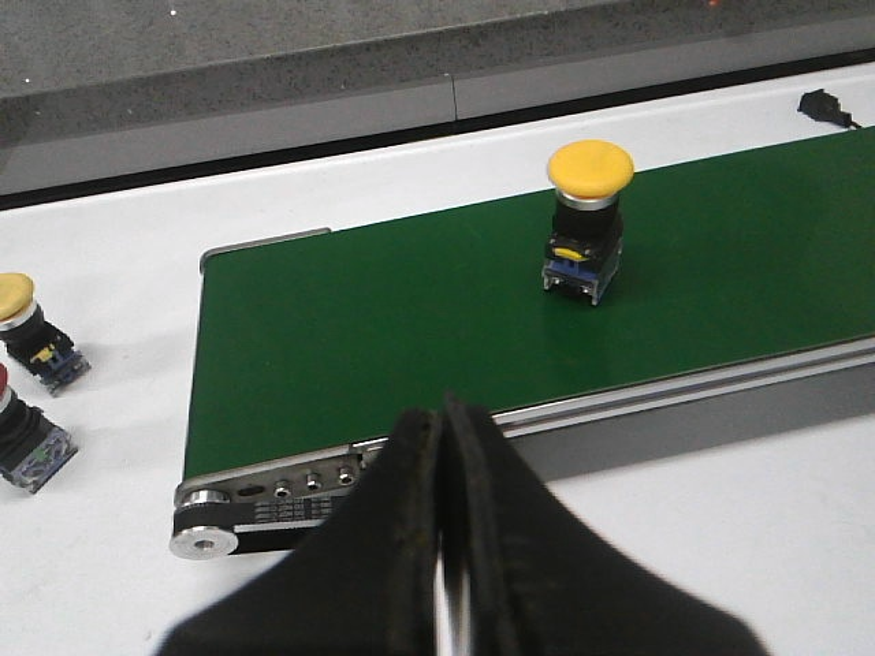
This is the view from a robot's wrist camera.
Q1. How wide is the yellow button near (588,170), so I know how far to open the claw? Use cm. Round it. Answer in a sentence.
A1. The yellow button near (588,170) is roughly 4 centimeters across.

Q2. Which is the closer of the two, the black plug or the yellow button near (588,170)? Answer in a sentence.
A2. From the camera's viewpoint, the closer of the black plug and the yellow button near (588,170) is the yellow button.

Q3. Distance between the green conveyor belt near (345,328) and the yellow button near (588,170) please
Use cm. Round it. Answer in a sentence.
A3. Between the green conveyor belt near (345,328) and the yellow button near (588,170), the distance is 15 centimeters.

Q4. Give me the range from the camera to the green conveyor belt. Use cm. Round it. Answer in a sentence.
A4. The camera is separated from the green conveyor belt by 35 centimeters.

